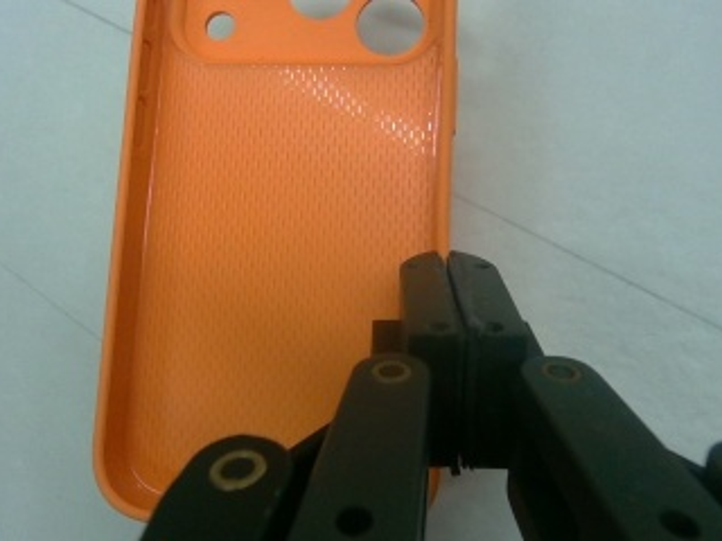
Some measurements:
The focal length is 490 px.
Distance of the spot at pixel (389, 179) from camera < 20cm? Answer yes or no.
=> Yes
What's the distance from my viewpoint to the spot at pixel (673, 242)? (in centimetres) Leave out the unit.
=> 12.1
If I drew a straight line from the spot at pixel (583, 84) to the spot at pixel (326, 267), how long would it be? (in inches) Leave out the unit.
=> 3.5
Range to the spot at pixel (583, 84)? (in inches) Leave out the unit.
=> 5.3
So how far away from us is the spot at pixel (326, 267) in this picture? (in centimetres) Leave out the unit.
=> 11.7
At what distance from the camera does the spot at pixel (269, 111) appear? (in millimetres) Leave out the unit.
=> 127
